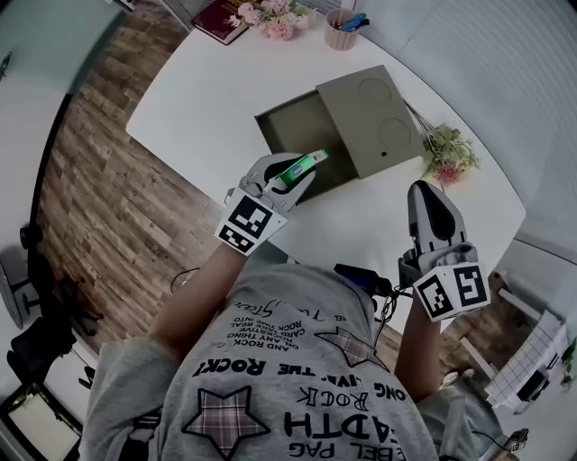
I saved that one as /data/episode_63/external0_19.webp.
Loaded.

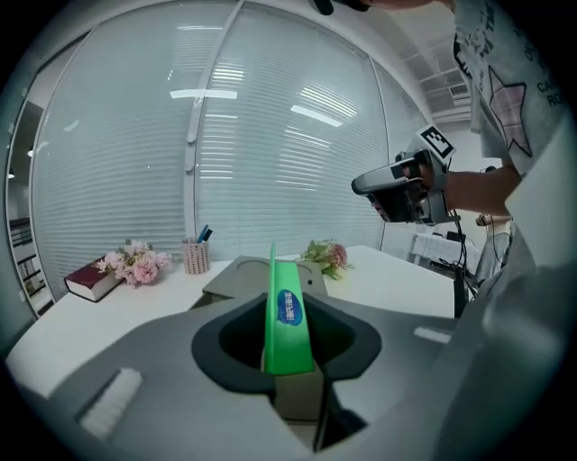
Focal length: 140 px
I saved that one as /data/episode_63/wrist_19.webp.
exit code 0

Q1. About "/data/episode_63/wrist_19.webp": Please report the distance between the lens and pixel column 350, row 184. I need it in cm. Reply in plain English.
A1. The camera is separated from pixel column 350, row 184 by 66.7 cm.

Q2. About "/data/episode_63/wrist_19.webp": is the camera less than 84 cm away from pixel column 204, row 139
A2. Yes

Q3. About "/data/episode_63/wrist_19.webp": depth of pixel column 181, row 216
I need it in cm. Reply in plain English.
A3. Looking through the camera, pixel column 181, row 216 is about 39.1 cm away.

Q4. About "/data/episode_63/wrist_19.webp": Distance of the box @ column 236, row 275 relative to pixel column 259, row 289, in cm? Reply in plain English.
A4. The segment joining pixel column 259, row 289 and the box @ column 236, row 275 has a length of 7.5 cm.

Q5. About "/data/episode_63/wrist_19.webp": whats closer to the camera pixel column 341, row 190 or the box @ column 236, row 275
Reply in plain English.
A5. For pixel column 341, row 190 versus the box @ column 236, row 275, closer to the camera is the box @ column 236, row 275.

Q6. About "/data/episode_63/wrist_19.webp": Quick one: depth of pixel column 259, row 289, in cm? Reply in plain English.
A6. From where the picture was taken, pixel column 259, row 289 is about 23.9 cm away.

